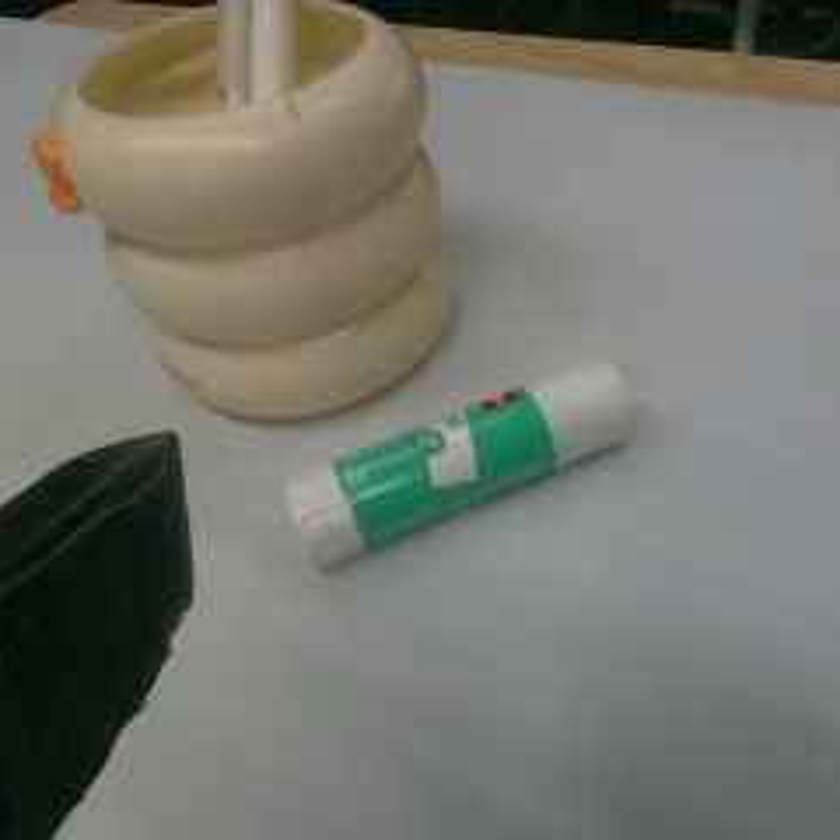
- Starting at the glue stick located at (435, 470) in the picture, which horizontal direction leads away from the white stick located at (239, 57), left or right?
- right
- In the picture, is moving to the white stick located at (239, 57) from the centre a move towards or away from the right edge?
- away from
